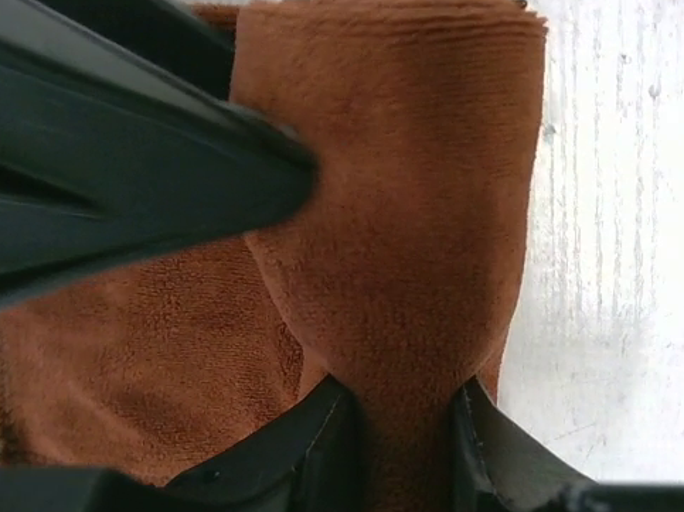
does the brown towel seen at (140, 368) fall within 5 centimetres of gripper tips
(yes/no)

no

